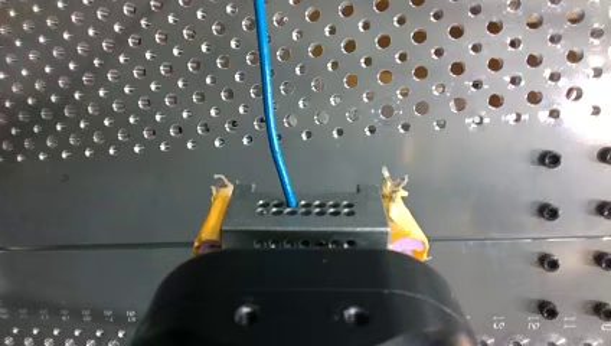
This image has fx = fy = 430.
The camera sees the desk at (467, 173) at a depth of 27.7 cm.
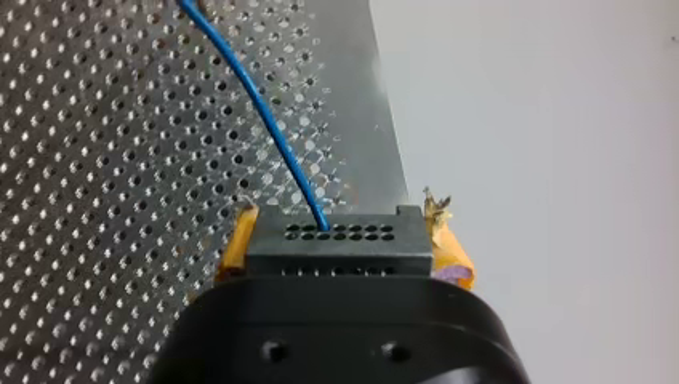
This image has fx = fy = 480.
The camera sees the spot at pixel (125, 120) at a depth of 39.8 cm.
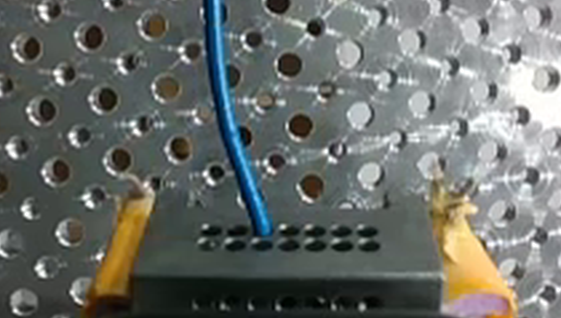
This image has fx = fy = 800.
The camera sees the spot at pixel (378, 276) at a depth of 10.8 cm.
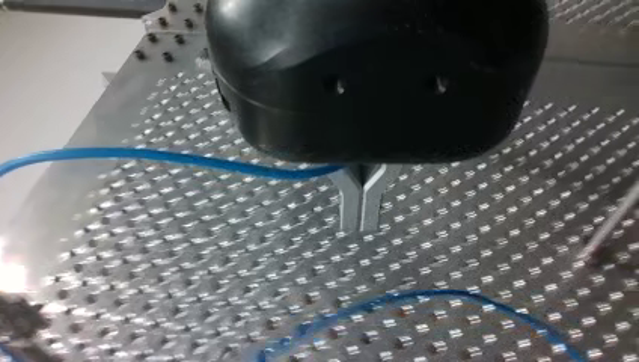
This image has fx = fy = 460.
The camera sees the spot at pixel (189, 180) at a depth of 36.2 cm.
